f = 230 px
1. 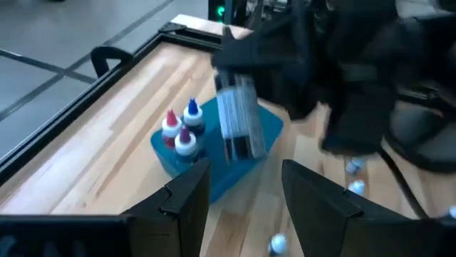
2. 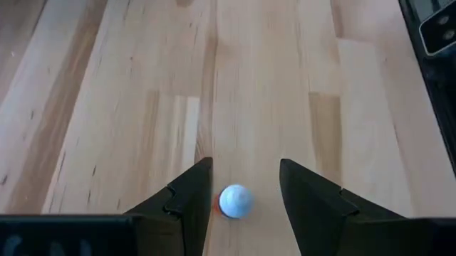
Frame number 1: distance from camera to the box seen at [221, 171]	14.5 inches
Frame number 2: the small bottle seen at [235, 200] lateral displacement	left by 0.3 inches
